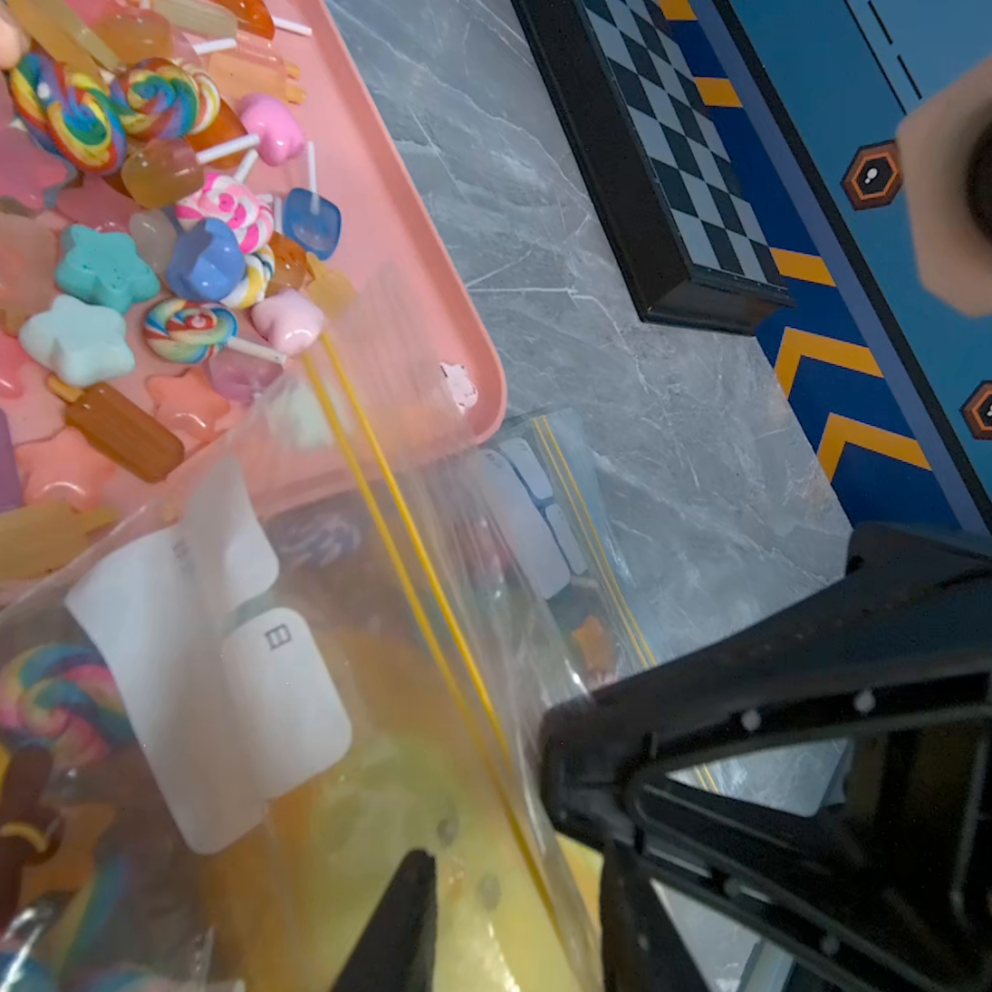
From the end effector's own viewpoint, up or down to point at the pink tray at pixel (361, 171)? up
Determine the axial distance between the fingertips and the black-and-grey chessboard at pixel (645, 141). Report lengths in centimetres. 37.7 centimetres
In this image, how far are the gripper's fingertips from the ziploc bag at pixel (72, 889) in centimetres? 8.2 centimetres
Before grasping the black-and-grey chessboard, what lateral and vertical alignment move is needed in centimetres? right 7.7 centimetres / up 12.0 centimetres
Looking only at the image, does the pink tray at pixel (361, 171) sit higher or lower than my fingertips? higher
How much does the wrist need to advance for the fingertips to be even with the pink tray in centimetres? 23.4 centimetres
